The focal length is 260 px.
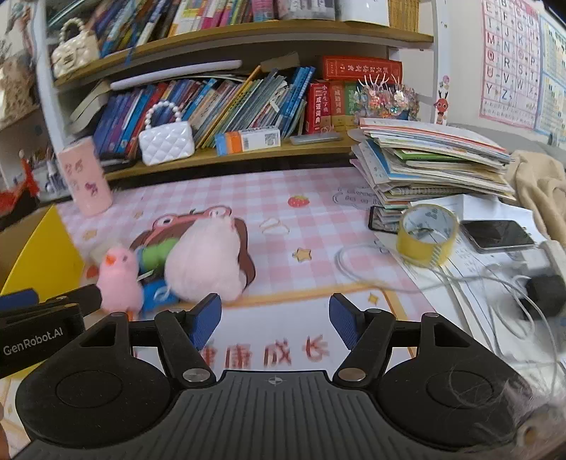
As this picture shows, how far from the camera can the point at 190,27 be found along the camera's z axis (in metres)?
0.43

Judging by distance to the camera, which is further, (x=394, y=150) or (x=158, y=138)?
(x=158, y=138)

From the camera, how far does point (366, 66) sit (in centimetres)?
52.0

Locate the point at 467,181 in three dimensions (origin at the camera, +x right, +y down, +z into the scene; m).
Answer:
(0.306, -0.084, 0.329)

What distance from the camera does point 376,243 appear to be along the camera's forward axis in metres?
0.35

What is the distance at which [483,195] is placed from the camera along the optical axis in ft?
1.15

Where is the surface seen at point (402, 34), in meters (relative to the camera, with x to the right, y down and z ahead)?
(0.281, -0.435, 0.399)

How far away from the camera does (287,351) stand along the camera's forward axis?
0.771ft

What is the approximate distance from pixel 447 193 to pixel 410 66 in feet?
1.88

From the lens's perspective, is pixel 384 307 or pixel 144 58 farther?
pixel 144 58

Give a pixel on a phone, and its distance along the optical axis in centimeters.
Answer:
(499, 239), 30.1 centimeters

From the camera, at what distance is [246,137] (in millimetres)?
548

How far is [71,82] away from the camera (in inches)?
17.56

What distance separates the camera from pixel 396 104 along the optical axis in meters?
0.52

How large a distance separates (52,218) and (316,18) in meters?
0.56

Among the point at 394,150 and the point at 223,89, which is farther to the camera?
the point at 223,89

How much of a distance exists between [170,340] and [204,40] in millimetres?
603

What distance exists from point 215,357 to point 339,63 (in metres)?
0.64
